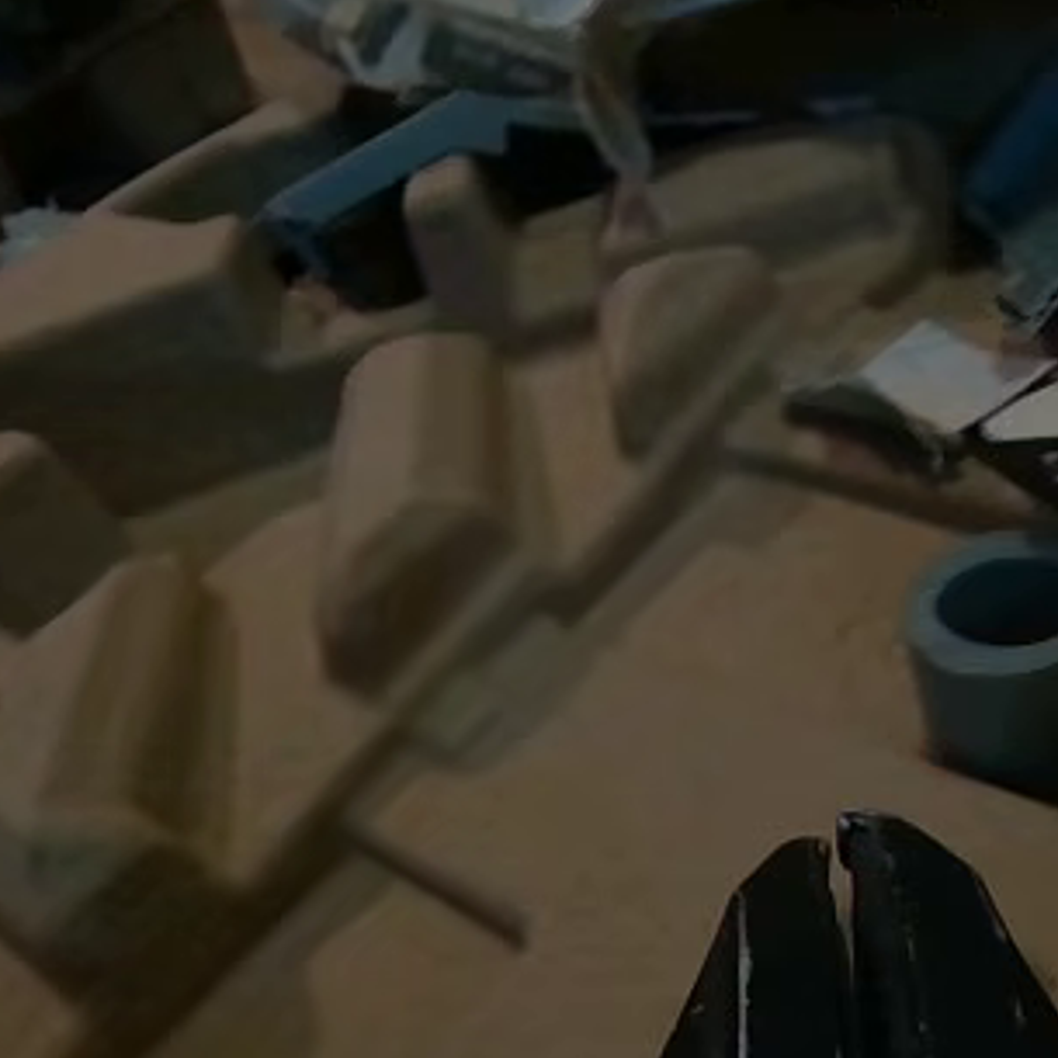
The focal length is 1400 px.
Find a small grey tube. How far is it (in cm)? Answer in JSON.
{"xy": [1021, 660], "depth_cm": 16.9}
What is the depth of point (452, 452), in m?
0.234
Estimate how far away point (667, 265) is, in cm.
25.4
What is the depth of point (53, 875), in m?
0.183
